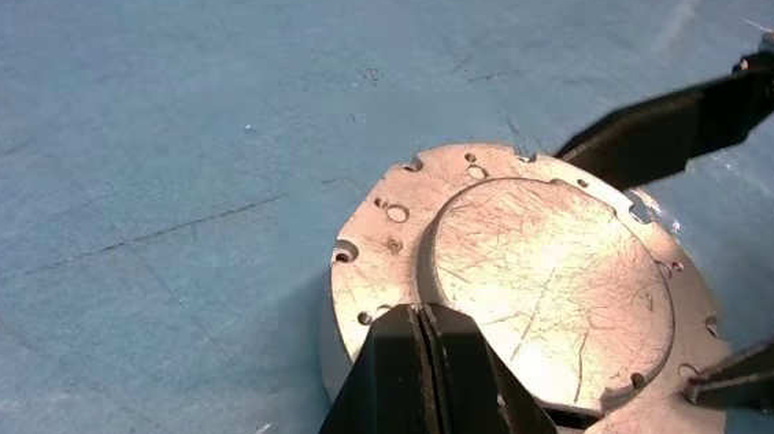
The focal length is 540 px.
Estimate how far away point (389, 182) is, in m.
0.123
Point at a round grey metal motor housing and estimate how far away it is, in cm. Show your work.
Pixel: (582, 293)
Opposite edges: (341, 231), (682, 385)
Apparent size = sqrt((682 - 341)^2 + (385 - 231)^2) = 374 px
True size ≈ 7.6 cm
Distance = focal length * true size / apparent size = 540 * 7.6 / 374 = 11.0 cm
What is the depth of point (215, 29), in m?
0.202
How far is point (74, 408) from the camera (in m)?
0.118
